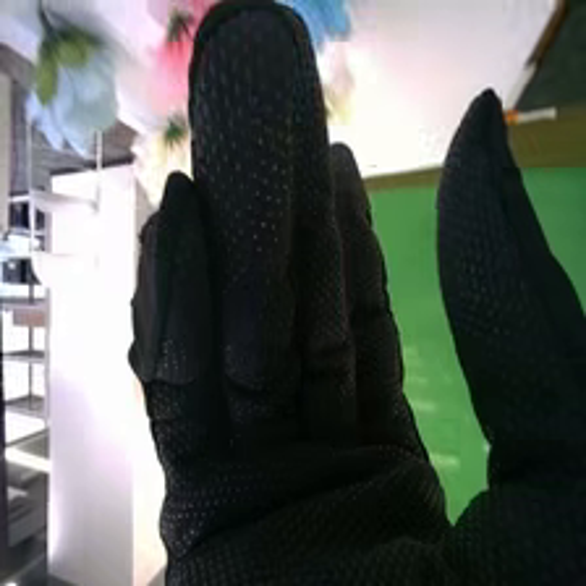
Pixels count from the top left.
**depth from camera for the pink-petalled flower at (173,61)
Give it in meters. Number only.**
0.15

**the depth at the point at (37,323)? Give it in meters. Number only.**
3.75

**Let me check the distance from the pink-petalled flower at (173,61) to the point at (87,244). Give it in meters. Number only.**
3.18

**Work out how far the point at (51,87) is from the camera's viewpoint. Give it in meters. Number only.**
0.15

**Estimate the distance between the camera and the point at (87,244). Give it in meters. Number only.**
2.71

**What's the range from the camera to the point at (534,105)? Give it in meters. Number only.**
0.22

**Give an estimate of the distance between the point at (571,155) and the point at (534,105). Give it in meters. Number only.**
0.12

